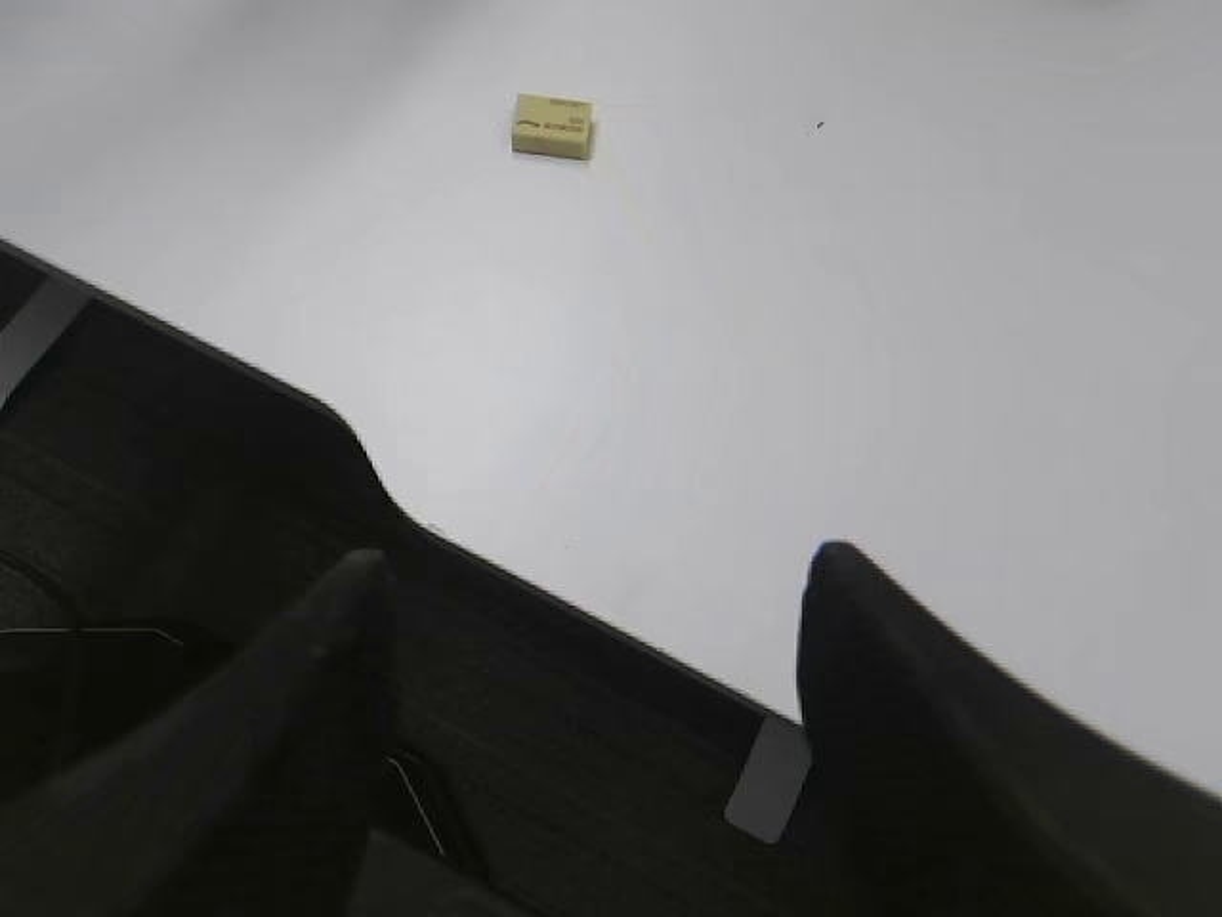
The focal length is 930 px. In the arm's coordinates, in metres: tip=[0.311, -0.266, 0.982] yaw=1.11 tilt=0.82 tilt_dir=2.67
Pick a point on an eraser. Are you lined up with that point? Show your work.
Eraser: pixel (548, 125)
Where the gripper would land if it went straight down: (584, 787)
Offset right in the picture ≈ -0.016 m
Offset up in the picture ≈ 0.234 m
Picture right, in the arm's axes = (cos(yaw), sin(yaw)) = (cos(1.11), sin(1.11)) = (0.445, 0.896)
Picture up, in the arm's axes = (-sin(yaw), cos(yaw)) = (-0.896, 0.445)
Move = offset right * picture right + offset up * picture up = -0.016 * (0.445, 0.896) + 0.234 * (-0.896, 0.445) = (-0.217, 0.090) m
Goal = tip + move = (0.311, -0.266) + (-0.217, 0.090) = (0.094, -0.176) m
Length of the move = sqrt((-0.217)^2 + 0.090^2) = 0.235 m
Lined up (within 0.02 m)? 0.235 >= 0.02, so no
